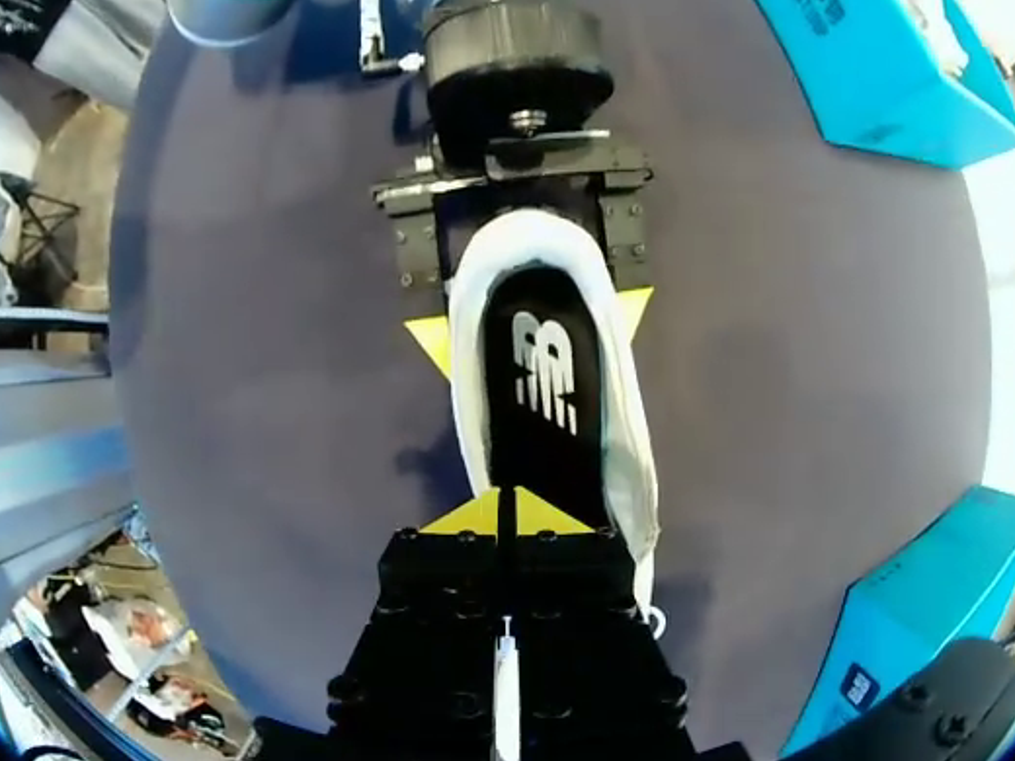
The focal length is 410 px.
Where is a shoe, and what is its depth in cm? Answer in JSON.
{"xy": [549, 416], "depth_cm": 19.6}
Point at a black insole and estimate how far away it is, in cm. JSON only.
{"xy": [541, 338], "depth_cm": 19.5}
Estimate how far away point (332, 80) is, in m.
0.24
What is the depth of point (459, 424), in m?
0.15
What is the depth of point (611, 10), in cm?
23.9
